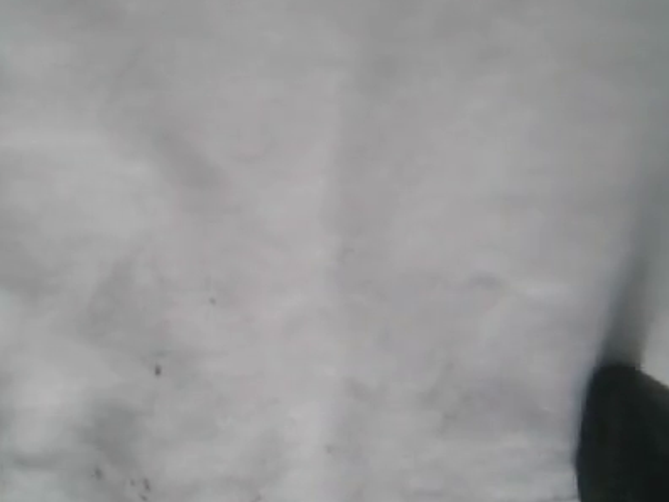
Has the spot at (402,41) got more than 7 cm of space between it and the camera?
Yes.
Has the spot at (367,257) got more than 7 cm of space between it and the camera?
Yes.
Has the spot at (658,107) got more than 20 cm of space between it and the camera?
No.
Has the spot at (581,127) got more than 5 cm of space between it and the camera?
Yes.
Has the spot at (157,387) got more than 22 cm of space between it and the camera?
No.
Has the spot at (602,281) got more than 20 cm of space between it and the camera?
No.
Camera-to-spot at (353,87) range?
10.4 cm.
